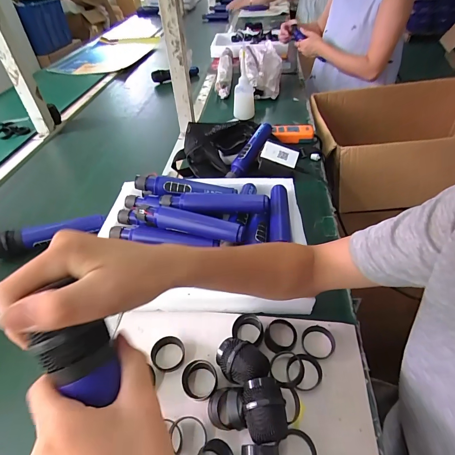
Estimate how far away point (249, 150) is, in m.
0.688
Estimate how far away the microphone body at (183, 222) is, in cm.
50.0
